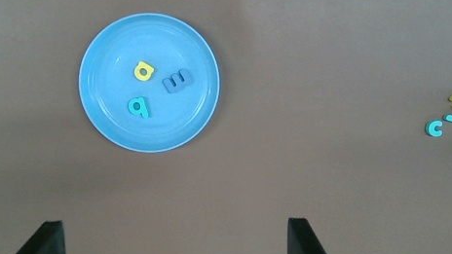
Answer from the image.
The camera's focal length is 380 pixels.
**Question:** How much farther forward along the gripper's axis is the round bright blue shallow plate at pixel (158, 40) than the fingertips, in cm?
**Answer:** 39.2cm.

**Question:** For the tool to point directly at the round bright blue shallow plate at pixel (158, 40), does it move up or down in the camera picture?
**Answer:** Up.

**Question:** Left or right: which way must the jaws travel to line up with the round bright blue shallow plate at pixel (158, 40)?
**Answer:** Left.

